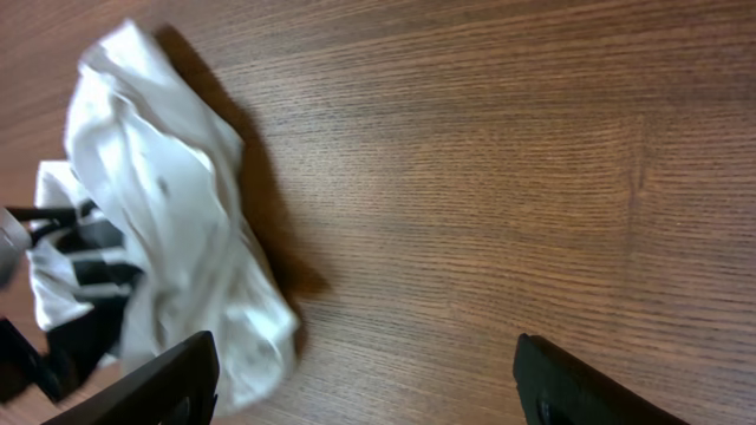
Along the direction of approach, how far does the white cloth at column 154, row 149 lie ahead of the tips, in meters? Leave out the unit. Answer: 0.147
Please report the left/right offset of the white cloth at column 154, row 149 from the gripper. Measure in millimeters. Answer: left 131
